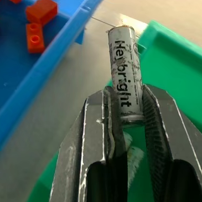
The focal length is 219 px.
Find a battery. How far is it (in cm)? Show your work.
Location: (123, 73)
Edge pixels: (111, 76), (141, 73)
Span in pixels = sqrt((141 - 111)^2 + (76 - 73)^2) = 30 px
Physical span: about 1.3 cm
Distance = focal length * physical span / span in pixels = 219 * 1.3 / 30 = 9.5 cm
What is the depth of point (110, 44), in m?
0.107
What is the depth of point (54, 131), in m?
0.178
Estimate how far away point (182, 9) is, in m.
0.286
